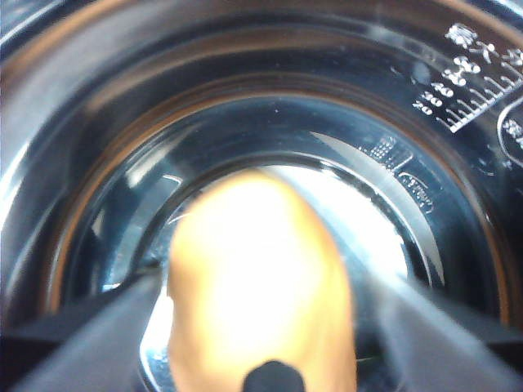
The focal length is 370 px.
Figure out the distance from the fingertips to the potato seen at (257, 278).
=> 3.6 cm
